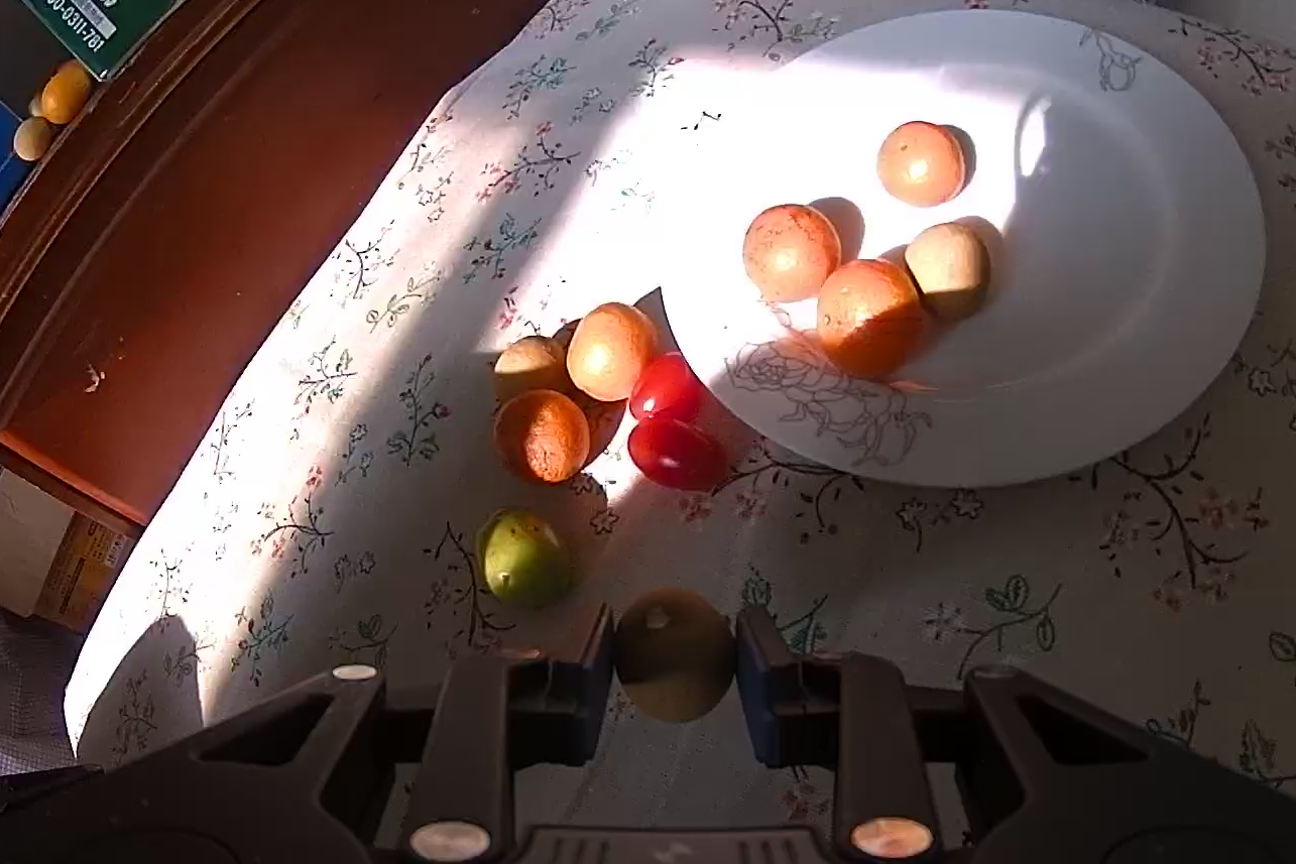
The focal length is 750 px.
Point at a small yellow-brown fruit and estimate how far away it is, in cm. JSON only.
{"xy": [677, 655], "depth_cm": 13.1}
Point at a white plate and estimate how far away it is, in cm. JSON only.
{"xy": [1133, 192], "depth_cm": 20.0}
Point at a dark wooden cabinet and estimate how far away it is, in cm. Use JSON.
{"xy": [207, 169], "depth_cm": 32.7}
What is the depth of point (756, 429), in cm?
21.2
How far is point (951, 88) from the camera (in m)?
0.249
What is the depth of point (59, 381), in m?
0.301
